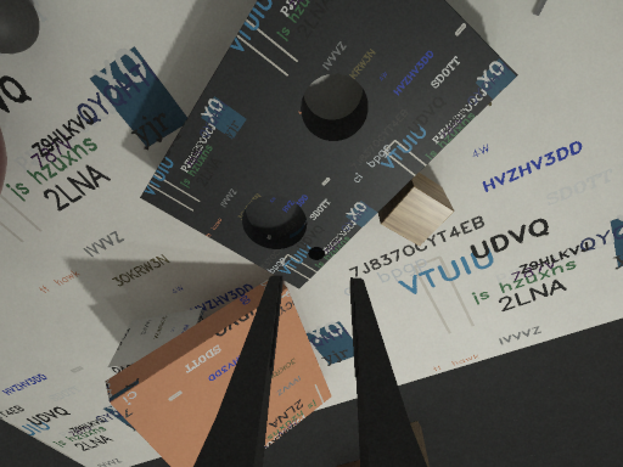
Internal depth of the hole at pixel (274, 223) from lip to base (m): 0.017 m
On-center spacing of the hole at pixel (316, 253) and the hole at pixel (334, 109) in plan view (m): 0.110 m
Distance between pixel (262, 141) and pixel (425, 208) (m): 0.122 m
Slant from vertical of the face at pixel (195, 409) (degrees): 56 degrees
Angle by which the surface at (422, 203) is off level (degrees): 0 degrees
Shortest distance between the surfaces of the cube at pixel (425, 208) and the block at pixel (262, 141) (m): 0.006 m
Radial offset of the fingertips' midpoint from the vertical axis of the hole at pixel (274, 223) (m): 0.066 m
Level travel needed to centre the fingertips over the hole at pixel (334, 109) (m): 0.027 m
